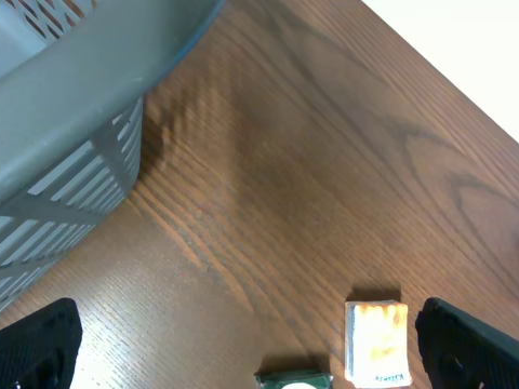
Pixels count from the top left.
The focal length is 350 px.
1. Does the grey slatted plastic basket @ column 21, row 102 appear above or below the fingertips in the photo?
above
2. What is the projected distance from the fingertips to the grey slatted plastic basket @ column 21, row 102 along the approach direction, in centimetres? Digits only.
1.1
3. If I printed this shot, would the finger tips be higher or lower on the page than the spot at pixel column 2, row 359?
higher
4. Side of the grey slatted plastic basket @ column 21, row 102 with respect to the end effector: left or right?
left
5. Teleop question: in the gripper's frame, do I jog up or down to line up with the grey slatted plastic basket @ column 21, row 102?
up
